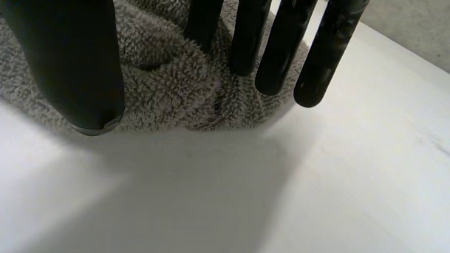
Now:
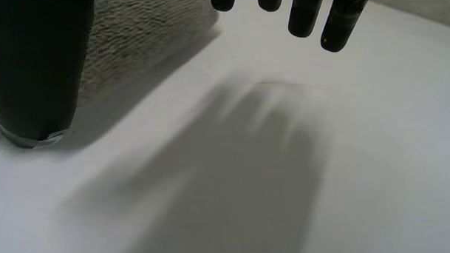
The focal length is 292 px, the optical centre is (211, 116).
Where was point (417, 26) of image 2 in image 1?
[410, 61]
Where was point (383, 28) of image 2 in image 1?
[375, 54]
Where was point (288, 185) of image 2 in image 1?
[193, 177]
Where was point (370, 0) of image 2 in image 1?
[372, 27]
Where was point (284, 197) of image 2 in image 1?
[181, 189]
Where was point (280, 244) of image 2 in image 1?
[150, 240]
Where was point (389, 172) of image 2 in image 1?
[321, 191]
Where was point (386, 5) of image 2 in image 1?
[387, 36]
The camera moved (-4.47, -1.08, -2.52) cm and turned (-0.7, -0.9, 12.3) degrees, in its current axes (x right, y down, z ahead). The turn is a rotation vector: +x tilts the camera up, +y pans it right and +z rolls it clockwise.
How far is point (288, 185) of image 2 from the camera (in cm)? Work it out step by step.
In image 1: (193, 177)
Lens distortion: small
With the camera's turn undone = (193, 177) rotated by (0.7, 0.9, -12.3) degrees = (211, 175)
Shift in x = 211 - 288 = -77 px
Pixels from centre = 211 - 211 = 0 px
Depth = (focal length × move right - pixels from centre × move ahead) / shift = (292 × (-4.47) - 0 × (-2.52)) / (-77) = (-1305.24 - 0) / (-77) = -1305.24 / (-77) = 17.0 cm
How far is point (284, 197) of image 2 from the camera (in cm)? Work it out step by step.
In image 1: (181, 189)
Lens distortion: small
With the camera's turn undone = (181, 189) rotated by (0.7, 0.9, -12.3) degrees = (201, 189)
Shift in x = 201 - 284 = -83 px
Pixels from centre = 201 - 211 = -10 px
Depth = (focal length × move right - pixels from centre × move ahead) / shift = (292 × (-4.47) - (-10) × (-2.52)) / (-83) = (-1305.24 - 25.2) / (-83) = -1330.44 / (-83) = 16.0 cm
